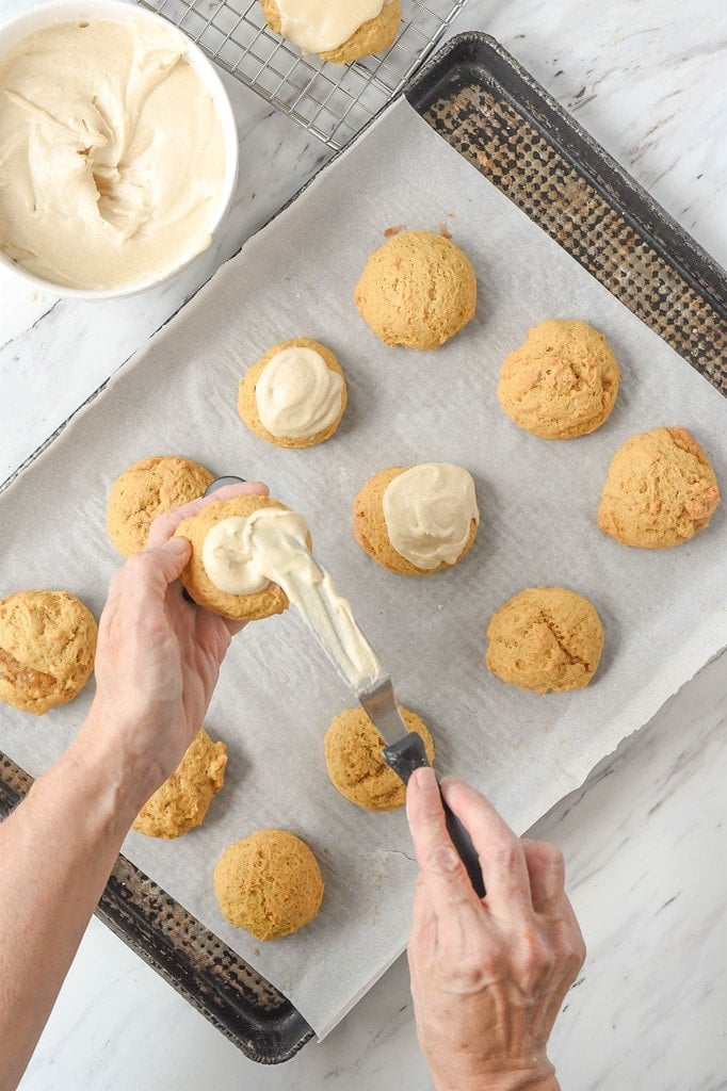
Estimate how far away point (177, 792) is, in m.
1.105
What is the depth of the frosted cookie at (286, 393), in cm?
110.7
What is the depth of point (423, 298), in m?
1.112
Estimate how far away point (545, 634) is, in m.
1.108
